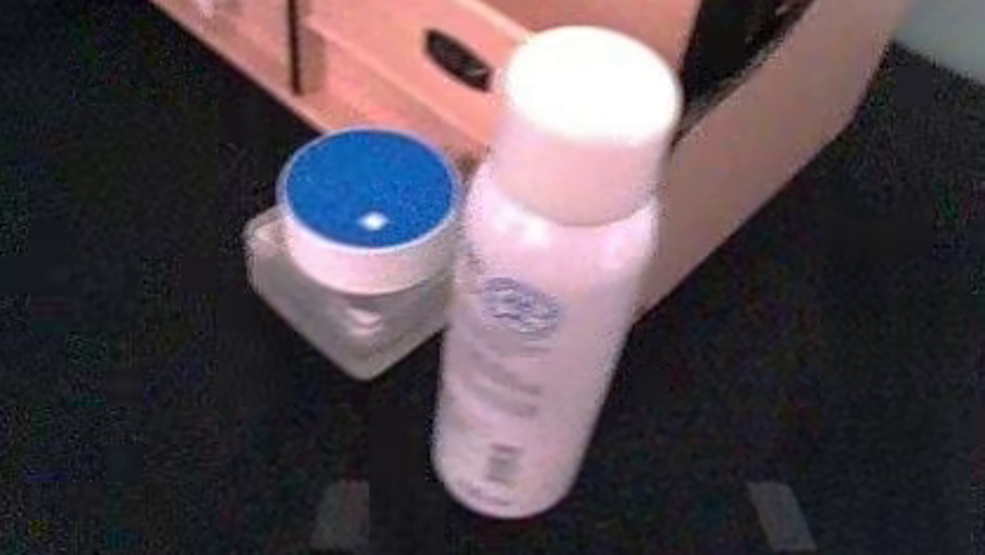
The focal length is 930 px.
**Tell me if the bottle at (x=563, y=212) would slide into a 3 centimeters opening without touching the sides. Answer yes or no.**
No.

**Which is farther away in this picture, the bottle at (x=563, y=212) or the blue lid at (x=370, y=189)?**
The blue lid, by depth.

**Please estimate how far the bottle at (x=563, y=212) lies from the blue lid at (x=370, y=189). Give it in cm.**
About 10.5 centimeters apart.

